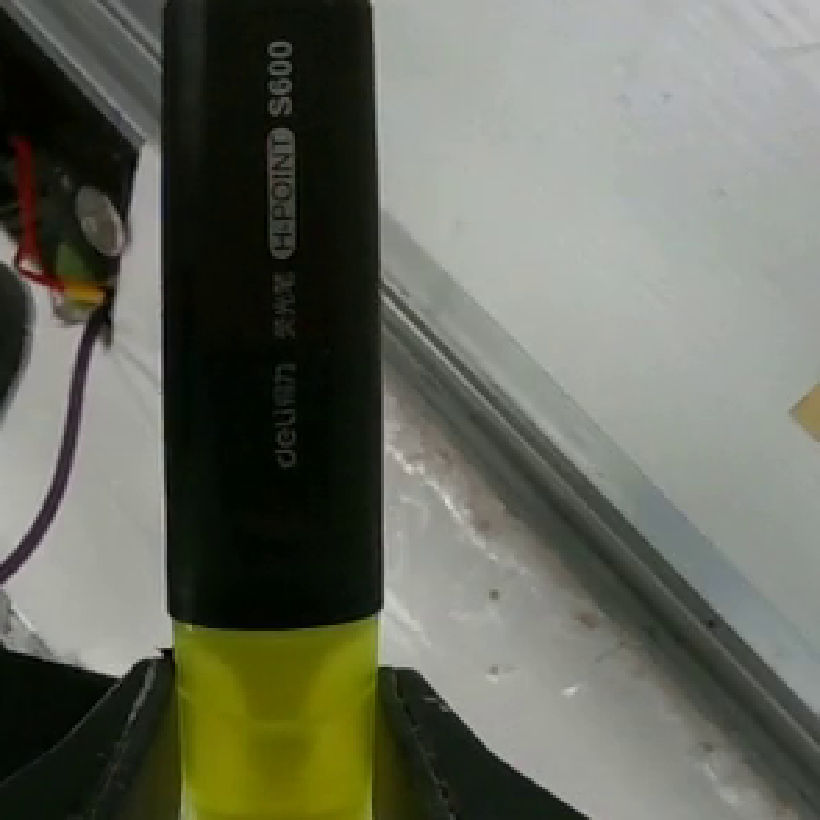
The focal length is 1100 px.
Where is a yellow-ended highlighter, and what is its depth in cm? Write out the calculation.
Pixel: (271, 148)
Edge pixels: (165, 420), (379, 418)
Size in the image = √((379 - 165)² + (420 - 418)²) = 214 px
Physical size ≈ 2.5 cm
Distance from the camera = focal length × physical size / size in the image = 1100 × 2.5 / 214 = 12.9 cm
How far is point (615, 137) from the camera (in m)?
0.264
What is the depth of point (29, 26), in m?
0.424
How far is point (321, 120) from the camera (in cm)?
11.9
